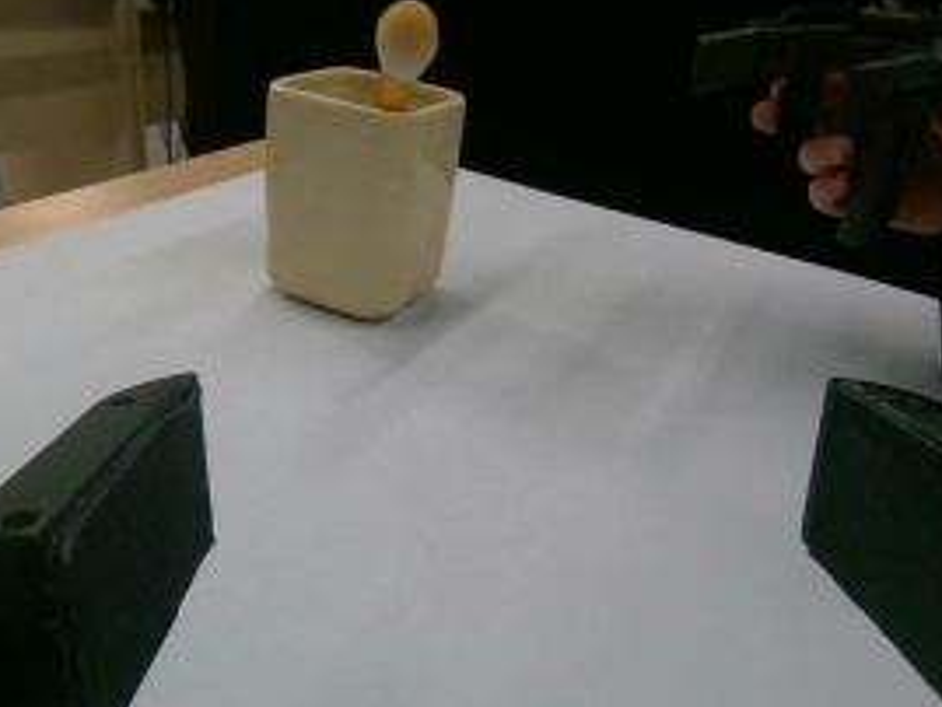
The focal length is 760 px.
Looking at the beige cup, how wide is it? Answer in a sentence.
The true width of the beige cup is 3.7 inches.

Okay, and how long is the beige cup? Answer in a sentence.
From one end to the other, the beige cup is roughly 5.3 inches.

How far is the beige cup from where the picture was taken? Answer in a sentence.
The beige cup lies at roughly 14.1 inches from the camera.

